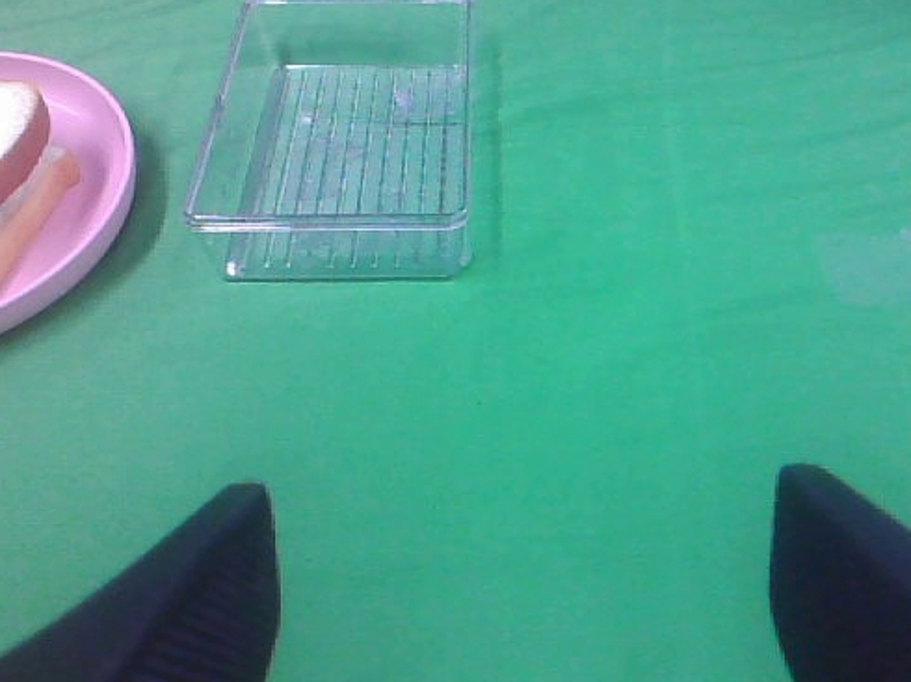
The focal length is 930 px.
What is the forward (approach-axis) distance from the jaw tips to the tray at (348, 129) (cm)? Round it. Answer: 44 cm
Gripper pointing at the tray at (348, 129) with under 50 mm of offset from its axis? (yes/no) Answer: no
